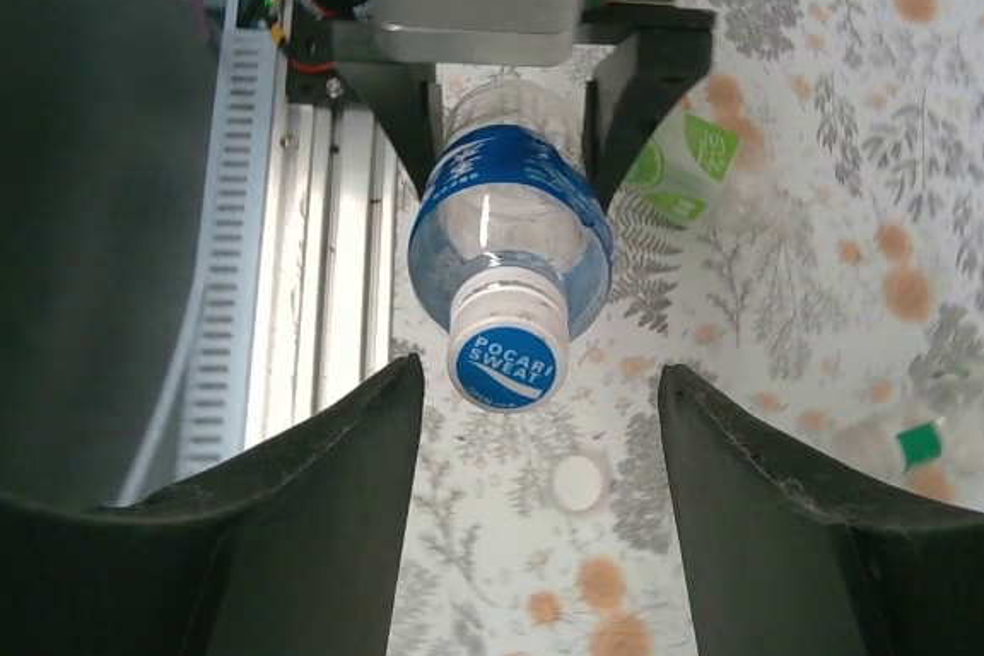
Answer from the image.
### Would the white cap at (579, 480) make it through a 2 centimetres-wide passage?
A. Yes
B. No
B

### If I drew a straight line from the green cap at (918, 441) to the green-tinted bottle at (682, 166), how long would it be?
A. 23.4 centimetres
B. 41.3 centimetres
A

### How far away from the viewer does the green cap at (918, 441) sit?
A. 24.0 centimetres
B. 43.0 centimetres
B

